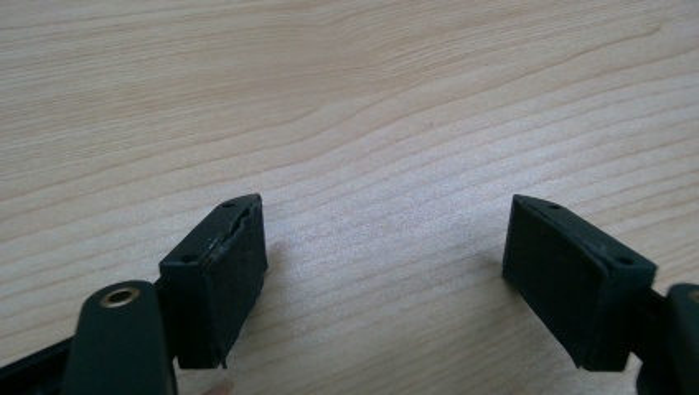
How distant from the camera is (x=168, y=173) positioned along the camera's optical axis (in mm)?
122

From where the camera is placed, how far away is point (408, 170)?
0.122 meters

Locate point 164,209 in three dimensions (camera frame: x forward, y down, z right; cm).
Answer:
(11.5, 0.4, -6.0)

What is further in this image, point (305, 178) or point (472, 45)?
point (472, 45)

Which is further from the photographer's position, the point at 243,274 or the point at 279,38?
the point at 279,38

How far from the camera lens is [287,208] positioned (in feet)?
0.378

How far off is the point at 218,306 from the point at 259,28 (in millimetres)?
134

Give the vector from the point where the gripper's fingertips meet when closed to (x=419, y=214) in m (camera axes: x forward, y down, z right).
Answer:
(0.000, -0.002, 0.013)

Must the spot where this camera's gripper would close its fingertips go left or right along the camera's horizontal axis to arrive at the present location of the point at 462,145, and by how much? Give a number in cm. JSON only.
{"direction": "right", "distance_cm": 3.0}

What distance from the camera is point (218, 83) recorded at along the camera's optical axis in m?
0.143

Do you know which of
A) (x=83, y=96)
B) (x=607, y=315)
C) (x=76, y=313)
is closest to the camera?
(x=607, y=315)

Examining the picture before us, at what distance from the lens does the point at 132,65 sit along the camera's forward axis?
14.9 centimetres

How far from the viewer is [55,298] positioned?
102 millimetres

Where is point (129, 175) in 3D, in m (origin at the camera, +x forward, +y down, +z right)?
(0.122, -0.008, -0.076)

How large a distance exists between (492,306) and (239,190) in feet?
0.280

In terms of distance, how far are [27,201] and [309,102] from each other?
0.100 meters

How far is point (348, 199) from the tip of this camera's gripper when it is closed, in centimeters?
1.2

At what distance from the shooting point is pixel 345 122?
0.434 ft

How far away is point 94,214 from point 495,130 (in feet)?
0.457

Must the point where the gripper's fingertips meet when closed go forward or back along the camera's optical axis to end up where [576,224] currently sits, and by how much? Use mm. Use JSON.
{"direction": "back", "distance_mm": 39}

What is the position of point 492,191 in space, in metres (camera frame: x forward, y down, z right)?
(0.118, -0.002, 0.047)

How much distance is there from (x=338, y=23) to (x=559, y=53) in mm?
96

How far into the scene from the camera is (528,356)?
9.4 cm

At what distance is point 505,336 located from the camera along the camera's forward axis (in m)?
0.096

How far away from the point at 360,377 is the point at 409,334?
1.7 cm

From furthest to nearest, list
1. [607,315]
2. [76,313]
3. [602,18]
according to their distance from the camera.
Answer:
[602,18] → [76,313] → [607,315]

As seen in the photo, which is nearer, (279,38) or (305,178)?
(305,178)
